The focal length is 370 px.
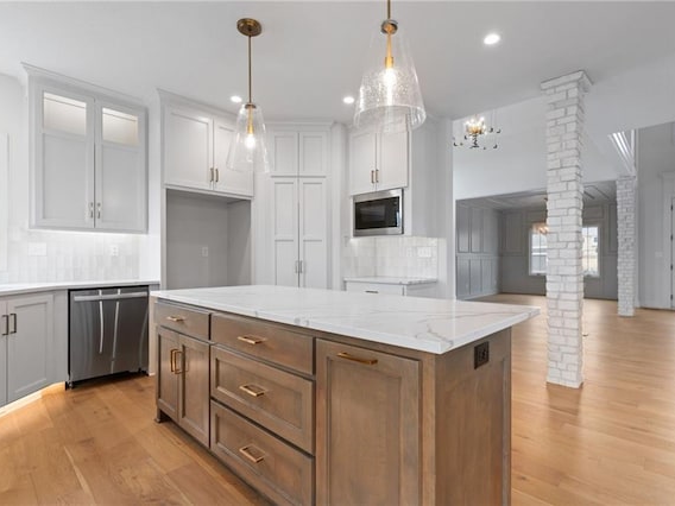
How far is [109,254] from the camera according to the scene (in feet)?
12.2

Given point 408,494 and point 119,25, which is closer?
point 408,494

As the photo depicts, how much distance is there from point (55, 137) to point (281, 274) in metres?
2.45

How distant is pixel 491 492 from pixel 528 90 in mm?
3433

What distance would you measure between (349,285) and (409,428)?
318 cm

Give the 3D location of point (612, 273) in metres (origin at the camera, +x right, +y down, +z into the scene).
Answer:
(7.15, 0.54, 9.66)

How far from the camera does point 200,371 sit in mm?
1999

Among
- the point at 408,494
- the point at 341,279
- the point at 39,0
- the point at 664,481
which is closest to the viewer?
the point at 408,494

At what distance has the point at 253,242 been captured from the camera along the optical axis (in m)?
4.19

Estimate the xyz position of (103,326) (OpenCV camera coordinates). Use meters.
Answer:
(-2.06, 0.65, 3.20)

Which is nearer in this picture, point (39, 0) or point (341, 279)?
point (39, 0)

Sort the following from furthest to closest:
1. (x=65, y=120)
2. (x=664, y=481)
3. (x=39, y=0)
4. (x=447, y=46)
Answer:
1. (x=65, y=120)
2. (x=447, y=46)
3. (x=39, y=0)
4. (x=664, y=481)

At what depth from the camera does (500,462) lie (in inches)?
57.5

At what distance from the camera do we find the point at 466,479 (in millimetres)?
1236

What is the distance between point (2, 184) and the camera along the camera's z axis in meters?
3.12

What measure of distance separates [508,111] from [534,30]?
3.31 m

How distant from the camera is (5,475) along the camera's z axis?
1873 millimetres

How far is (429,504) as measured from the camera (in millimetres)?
1084

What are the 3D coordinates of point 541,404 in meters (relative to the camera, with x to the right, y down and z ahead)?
(1.53, 1.14, 2.78)

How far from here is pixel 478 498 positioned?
4.28ft

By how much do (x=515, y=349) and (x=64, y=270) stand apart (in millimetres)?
4900

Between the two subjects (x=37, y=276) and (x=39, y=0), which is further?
(x=37, y=276)

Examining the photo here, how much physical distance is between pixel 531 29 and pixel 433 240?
231 centimetres
